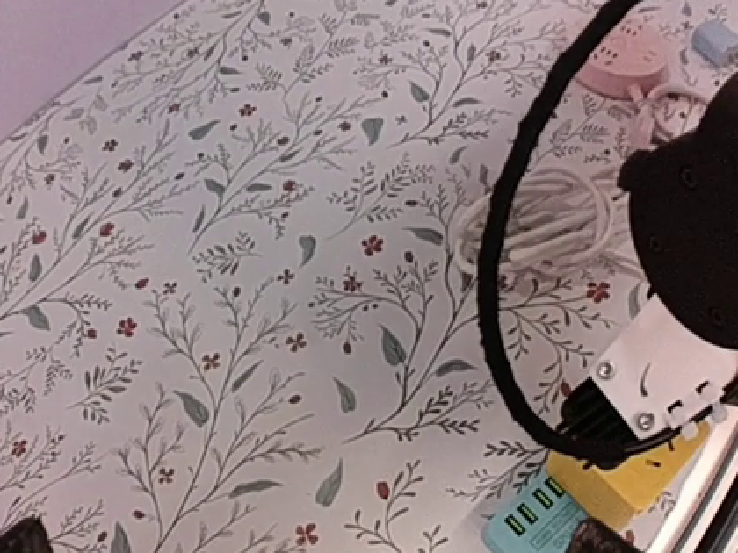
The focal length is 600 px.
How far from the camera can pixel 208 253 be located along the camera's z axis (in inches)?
18.08

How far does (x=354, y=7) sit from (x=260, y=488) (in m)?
0.501

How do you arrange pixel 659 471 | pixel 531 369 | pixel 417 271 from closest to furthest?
pixel 659 471
pixel 531 369
pixel 417 271

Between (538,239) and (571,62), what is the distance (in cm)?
26.8

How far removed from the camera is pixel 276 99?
0.544 meters

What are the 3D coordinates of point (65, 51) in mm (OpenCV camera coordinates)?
(-338, -254, 581)

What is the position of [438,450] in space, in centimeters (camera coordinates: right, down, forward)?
(4.4, 10.8, 36.3)

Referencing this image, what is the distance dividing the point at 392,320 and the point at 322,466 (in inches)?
4.37

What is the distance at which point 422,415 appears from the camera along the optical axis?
1.234 ft

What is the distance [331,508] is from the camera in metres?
0.350

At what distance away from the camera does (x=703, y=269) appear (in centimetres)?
13.7

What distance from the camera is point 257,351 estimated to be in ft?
1.347

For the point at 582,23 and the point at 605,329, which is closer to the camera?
the point at 605,329

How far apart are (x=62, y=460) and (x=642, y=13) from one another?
689mm

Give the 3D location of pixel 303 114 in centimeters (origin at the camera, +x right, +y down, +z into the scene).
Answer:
(-5.9, -14.7, 52.9)

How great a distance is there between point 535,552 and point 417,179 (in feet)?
0.963

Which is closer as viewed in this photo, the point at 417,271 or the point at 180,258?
the point at 417,271

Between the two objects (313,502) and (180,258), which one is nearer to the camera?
(313,502)

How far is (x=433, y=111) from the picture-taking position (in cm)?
51.3

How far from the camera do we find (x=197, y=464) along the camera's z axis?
372 millimetres

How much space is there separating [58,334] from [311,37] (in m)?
0.387

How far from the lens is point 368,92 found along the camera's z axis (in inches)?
21.11

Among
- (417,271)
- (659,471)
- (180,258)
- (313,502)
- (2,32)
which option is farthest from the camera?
(2,32)
